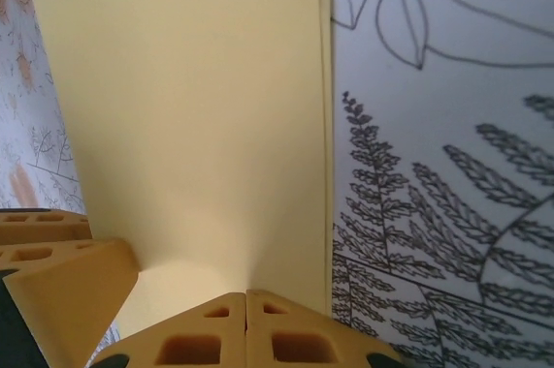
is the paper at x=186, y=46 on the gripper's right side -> no
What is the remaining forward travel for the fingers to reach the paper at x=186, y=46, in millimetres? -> 13 millimetres
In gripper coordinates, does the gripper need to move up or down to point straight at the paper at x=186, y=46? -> up
